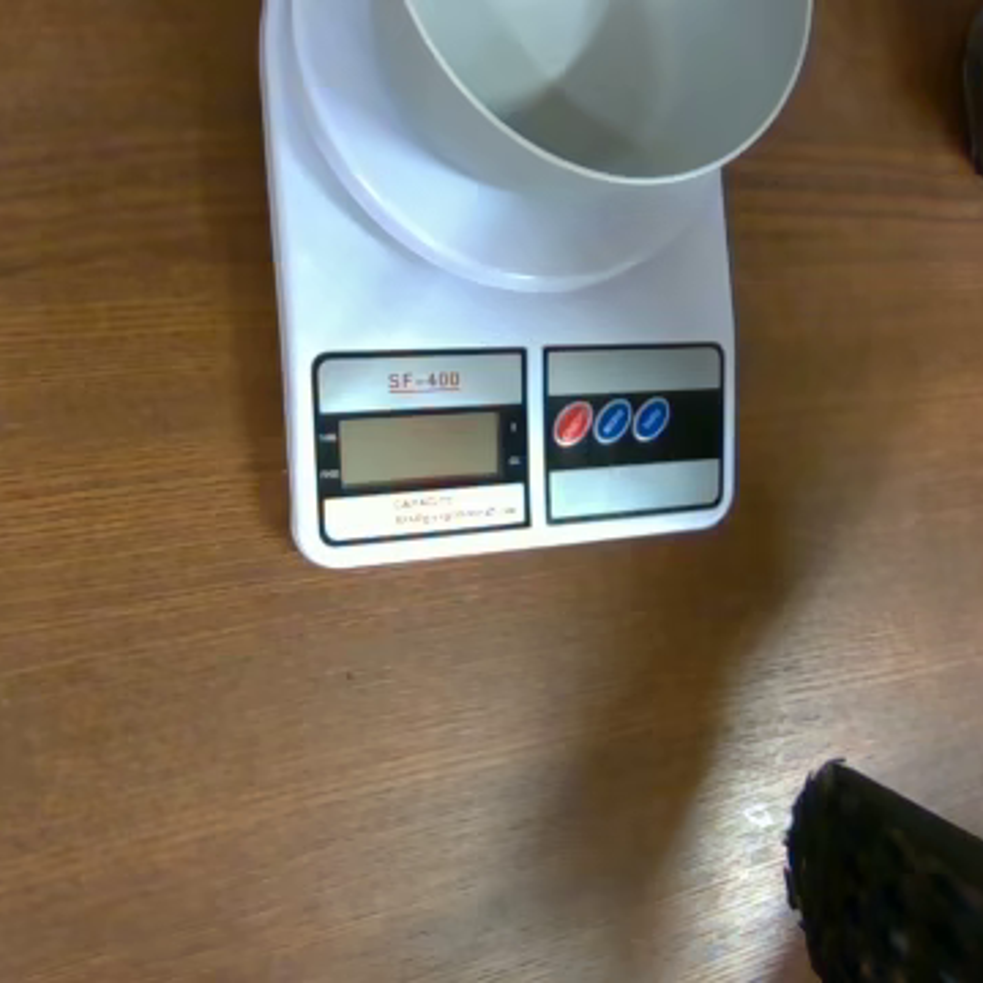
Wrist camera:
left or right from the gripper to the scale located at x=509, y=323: Right
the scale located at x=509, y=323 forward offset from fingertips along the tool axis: 20 cm
